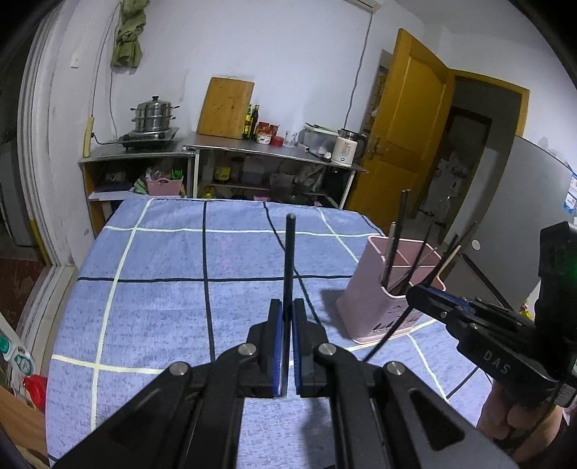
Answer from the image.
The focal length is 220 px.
pixel (x=317, y=341) depth (from camera) - 84 mm
direct distance pixel (x=289, y=321)–pixel (x=134, y=330) - 248 mm
pixel (x=134, y=330)/pixel (x=355, y=108) farther from lens - Pixel (x=355, y=108)
farther item, pixel (x=289, y=321) vs pixel (x=417, y=149) - Pixel (x=417, y=149)
depth at pixel (x=207, y=157) - 1315 mm
point-to-point distance pixel (x=355, y=108)–pixel (x=223, y=149) - 1192 mm
